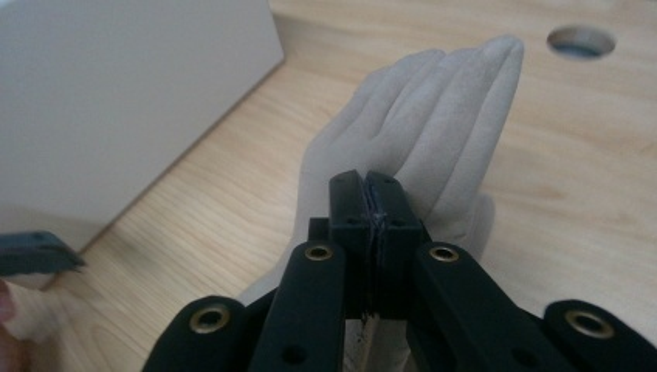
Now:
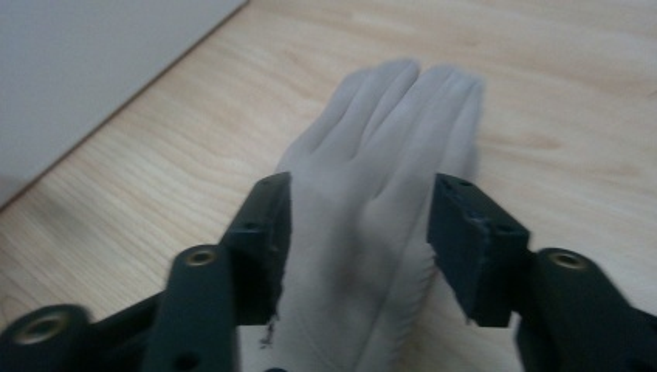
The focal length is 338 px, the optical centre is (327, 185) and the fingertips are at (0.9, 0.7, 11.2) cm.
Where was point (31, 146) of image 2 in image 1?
[110, 195]
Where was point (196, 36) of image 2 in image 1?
[241, 93]
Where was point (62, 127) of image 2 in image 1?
[134, 178]
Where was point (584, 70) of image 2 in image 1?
[583, 128]
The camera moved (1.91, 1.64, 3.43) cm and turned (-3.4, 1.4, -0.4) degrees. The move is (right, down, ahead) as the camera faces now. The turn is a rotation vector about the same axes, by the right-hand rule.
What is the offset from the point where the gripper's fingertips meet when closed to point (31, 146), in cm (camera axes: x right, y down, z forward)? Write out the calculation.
Match in image 1: (110, 195)
Lens distortion: small
Corrected for the turn = (110, 195) rotated by (3.4, -1.4, 0.4) degrees = (98, 173)
Parallax in x = 98 - 31 = 67 px
Pixels from centre = 98 - 327 = -229 px
Depth = (focal length * move right - pixels from centre * move ahead) / parallax = (338 * 1.91 - (-229) * 3.43) / 67 = (645.58 - (-785.47)) / 67 = 1431.05 / 67 = 21.4 cm
Right of the camera ~ -19.0 cm
Down from the camera ~ -2.5 cm
Offset = (right, down, depth) - fingertips = (-19.0, -2.5, 21.4) - (0.9, 0.7, 11.2) = (-19.9, -3.2, 10.2) cm
Would closing now pinch that exact spot? no
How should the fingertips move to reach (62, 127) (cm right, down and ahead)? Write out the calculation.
Match in image 1: (134, 178)
Lens distortion: small
Corrected for the turn = (134, 178) rotated by (3.4, -1.4, 0.4) degrees = (122, 156)
Parallax in x = 122 - 62 = 60 px
Pixels from centre = 122 - 327 = -205 px
Depth = (focal length * move right - pixels from centre * move ahead) / parallax = (338 * 1.91 - (-205) * 3.43) / 60 = (645.58 - (-703.15)) / 60 = 1348.73 / 60 = 22.5 cm
Right of the camera ~ -17.9 cm
Down from the camera ~ -3.9 cm
Offset = (right, down, depth) - fingertips = (-17.9, -3.9, 22.5) - (0.9, 0.7, 11.2) = (-18.8, -4.6, 11.3) cm
Would closing now pinch that exact spot? no
